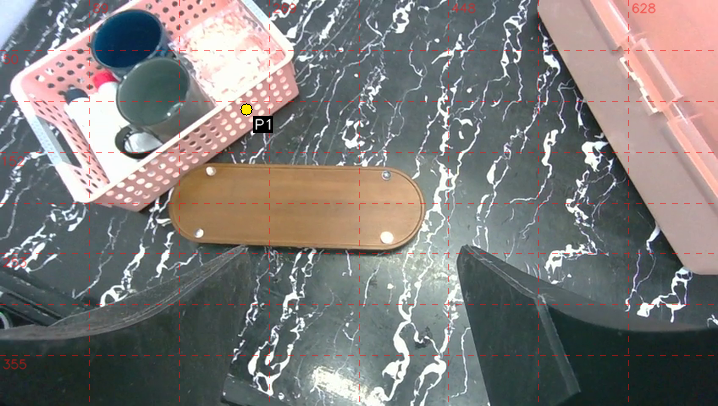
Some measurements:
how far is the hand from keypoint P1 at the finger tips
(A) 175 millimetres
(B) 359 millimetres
(B)
